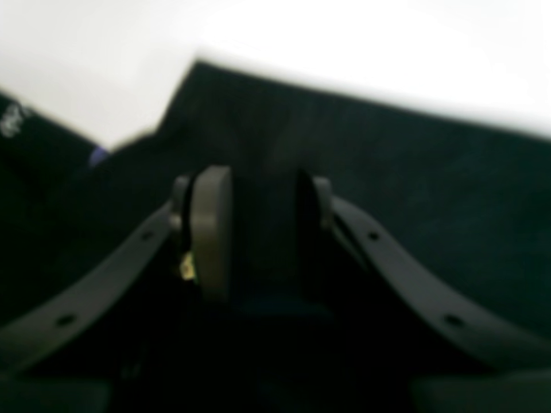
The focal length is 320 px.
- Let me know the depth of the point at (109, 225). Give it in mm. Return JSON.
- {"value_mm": 166}
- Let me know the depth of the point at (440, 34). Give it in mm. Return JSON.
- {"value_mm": 185}
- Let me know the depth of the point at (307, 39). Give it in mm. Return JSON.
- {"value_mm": 192}
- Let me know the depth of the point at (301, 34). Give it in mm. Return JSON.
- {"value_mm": 192}
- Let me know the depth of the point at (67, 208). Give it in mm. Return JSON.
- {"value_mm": 167}
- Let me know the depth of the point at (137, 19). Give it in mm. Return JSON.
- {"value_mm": 200}
